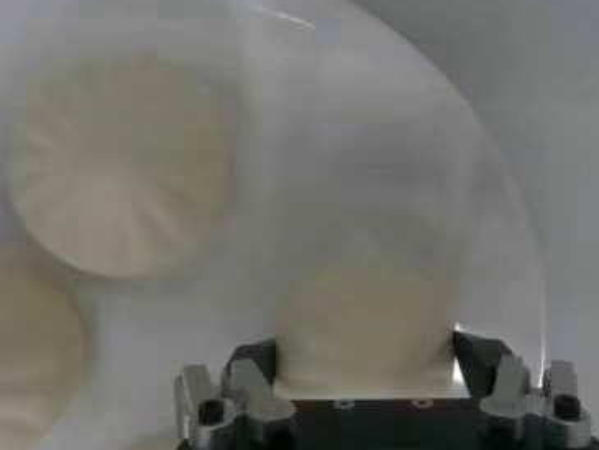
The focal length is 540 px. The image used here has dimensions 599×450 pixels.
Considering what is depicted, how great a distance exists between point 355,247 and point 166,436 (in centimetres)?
11.1

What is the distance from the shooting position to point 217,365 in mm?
229

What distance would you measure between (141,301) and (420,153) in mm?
129

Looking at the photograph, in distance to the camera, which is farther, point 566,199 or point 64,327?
point 566,199

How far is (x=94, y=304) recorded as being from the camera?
0.219 metres

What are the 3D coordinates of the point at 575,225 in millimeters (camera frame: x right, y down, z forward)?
(138, 0, 259)

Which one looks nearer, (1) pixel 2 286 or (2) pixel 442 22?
(1) pixel 2 286

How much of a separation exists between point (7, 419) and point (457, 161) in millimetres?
197

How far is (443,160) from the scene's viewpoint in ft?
0.732

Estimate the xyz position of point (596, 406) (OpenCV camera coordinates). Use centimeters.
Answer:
(15.4, 9.4, 26.6)

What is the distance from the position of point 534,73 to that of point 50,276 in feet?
0.758

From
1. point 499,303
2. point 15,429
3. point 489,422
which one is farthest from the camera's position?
point 499,303

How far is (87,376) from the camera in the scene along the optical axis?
0.220m

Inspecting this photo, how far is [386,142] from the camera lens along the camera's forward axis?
225 millimetres

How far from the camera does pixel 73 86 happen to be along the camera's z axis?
8.21 inches

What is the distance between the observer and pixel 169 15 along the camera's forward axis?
20.6 cm

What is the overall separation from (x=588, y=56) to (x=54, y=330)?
10.60 inches

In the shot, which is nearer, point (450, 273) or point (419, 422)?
point (419, 422)

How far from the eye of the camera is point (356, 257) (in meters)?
0.236

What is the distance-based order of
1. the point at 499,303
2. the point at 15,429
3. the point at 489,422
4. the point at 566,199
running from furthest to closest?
1. the point at 566,199
2. the point at 499,303
3. the point at 15,429
4. the point at 489,422

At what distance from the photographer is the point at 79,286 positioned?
0.716 ft

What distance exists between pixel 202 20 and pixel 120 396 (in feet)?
0.496

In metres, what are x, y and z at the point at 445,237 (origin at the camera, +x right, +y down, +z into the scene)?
(0.064, 0.005, 0.232)
